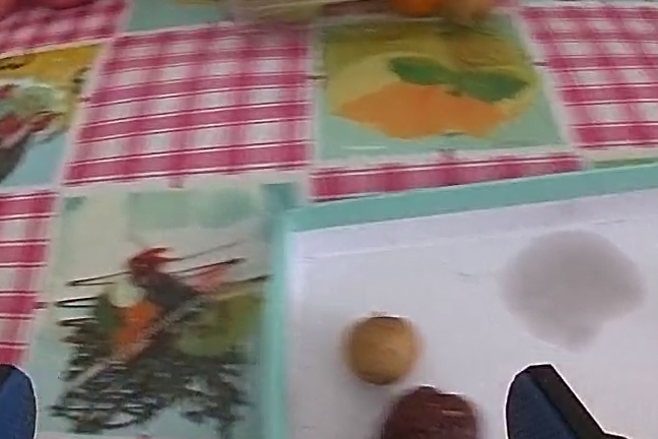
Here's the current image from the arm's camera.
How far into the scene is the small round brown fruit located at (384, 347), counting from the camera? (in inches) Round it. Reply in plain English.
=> The small round brown fruit located at (384, 347) is at a depth of 8 in.
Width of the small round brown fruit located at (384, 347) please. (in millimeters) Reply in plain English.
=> Measured across, the small round brown fruit located at (384, 347) comes to 25 mm.
